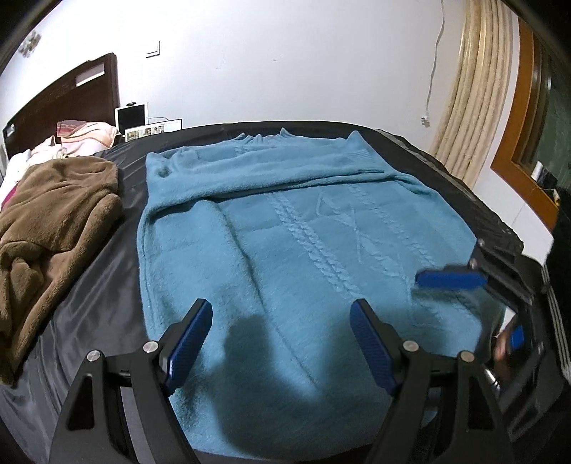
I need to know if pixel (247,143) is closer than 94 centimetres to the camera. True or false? True
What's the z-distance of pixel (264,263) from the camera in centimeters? 19.4 centimetres
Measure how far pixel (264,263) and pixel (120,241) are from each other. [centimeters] 17.5 centimetres
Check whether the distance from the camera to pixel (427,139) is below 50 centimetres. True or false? False
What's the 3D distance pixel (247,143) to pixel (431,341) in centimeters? 41.9 centimetres
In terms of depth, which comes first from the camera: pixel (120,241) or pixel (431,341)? Pixel (431,341)
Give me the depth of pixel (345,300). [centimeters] 17.2 centimetres
